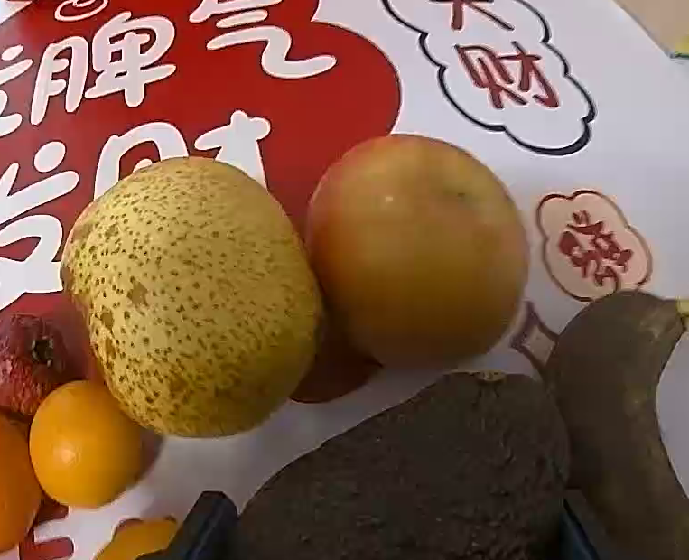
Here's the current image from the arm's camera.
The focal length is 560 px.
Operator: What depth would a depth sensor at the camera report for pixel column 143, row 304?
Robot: 11.0 centimeters or so.
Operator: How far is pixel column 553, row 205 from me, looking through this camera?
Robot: 21.1 centimeters from the camera.
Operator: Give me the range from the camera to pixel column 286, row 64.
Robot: Roughly 24.3 centimeters.
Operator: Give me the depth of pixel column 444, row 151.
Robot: Maybe 14.7 centimeters.
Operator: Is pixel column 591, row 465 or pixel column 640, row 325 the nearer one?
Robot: The nearer one is pixel column 591, row 465.
